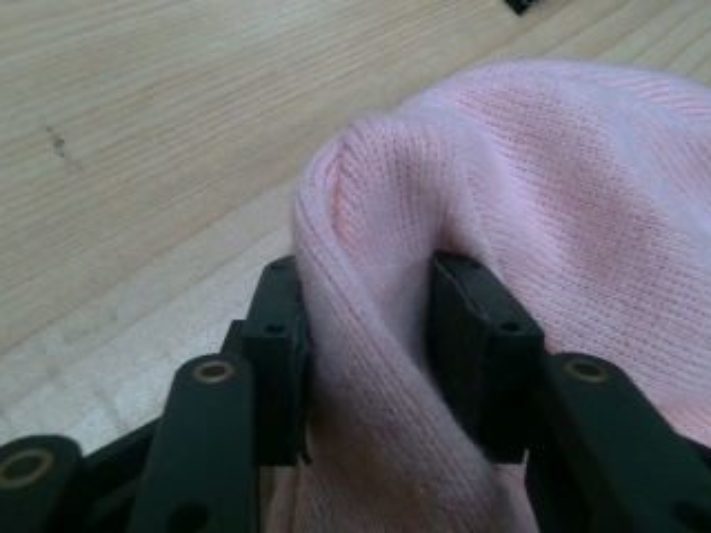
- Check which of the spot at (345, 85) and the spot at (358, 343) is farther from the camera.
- Seen from the camera, of the spot at (345, 85) and the spot at (358, 343) the further one is the spot at (345, 85).
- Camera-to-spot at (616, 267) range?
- Measured from the camera, the spot at (616, 267) is 11.5 centimeters away.
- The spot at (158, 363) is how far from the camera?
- The estimated depth of the spot at (158, 363) from the camera is 11.2 centimeters.
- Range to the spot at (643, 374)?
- The spot at (643, 374) has a depth from the camera of 11.0 centimeters.
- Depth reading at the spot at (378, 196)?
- The spot at (378, 196) appears at a camera distance of 9.7 centimeters.
